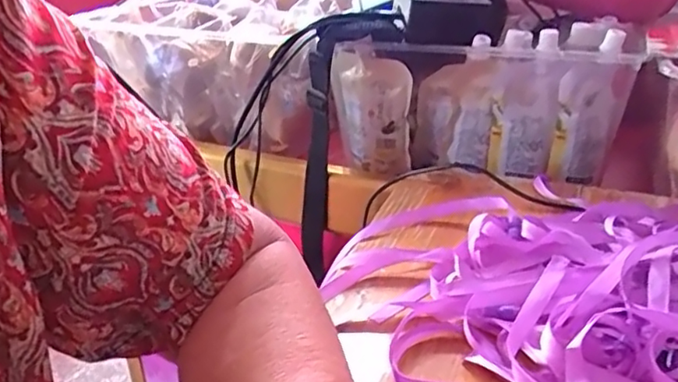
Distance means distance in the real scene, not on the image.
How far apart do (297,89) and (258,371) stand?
1.507 feet

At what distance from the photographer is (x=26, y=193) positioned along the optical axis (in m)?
0.203

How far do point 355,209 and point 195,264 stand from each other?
345mm

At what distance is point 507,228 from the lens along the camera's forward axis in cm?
39.6

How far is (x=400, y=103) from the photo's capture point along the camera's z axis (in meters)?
0.583

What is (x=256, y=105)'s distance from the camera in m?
0.596

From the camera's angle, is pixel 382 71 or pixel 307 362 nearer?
pixel 307 362

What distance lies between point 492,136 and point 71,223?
0.432m

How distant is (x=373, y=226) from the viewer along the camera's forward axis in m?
0.465

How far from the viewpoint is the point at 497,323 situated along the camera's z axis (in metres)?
0.320

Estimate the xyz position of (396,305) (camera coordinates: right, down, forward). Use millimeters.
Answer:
(34, 68, 357)

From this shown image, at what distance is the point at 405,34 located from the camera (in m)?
0.572

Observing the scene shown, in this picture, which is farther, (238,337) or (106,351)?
(106,351)

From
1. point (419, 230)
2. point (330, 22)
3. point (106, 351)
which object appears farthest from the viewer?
point (330, 22)

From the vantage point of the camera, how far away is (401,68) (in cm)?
56.5

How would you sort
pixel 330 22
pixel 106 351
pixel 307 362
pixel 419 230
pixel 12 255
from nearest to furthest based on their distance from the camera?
pixel 12 255
pixel 307 362
pixel 106 351
pixel 419 230
pixel 330 22

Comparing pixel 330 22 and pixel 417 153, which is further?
pixel 417 153

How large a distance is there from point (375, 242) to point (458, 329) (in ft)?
0.381

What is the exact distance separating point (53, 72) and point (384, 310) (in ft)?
0.742

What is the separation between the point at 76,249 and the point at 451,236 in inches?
10.87

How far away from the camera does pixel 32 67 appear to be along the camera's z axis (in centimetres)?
20.0

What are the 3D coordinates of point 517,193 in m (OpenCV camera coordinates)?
(0.139, 0.002, 0.471)

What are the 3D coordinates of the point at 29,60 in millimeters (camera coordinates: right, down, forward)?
(-102, -43, 199)
